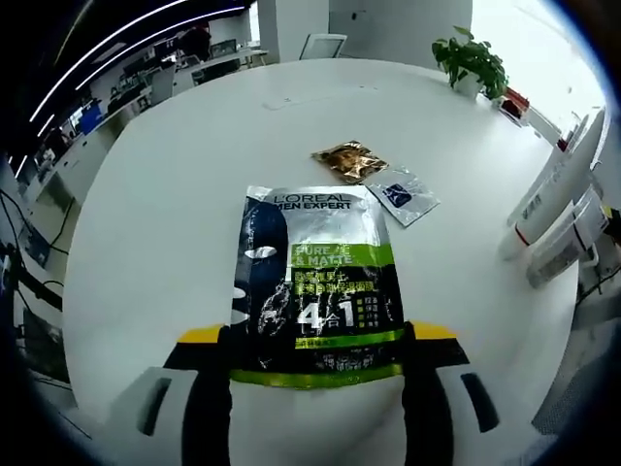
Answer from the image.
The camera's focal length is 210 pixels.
As seen in the photo, which lies farther from the camera: the spot at (442, 159) or the flat sachet at (320, 282)?
Answer:
spot at (442, 159)
The spot at (330, 279) is how far from the camera, in mm? Just the number.
Answer:
136
I'd like the distance from the camera to the spot at (279, 93). (in mm) Just the number.
Answer:
366
How far off is the spot at (334, 319) from whoever took this picture, in mm? Just the number.
Answer:
121
Give the 3D distance separating the flat sachet at (320, 282) and the spot at (334, 319). (in mm) Just the number.
Answer:
27
Range to the spot at (266, 335), in mm? Just the number.
Answer:
116
How far is the spot at (296, 286) from me, looking through this camera, in mm? Just the number.
Answer:
134
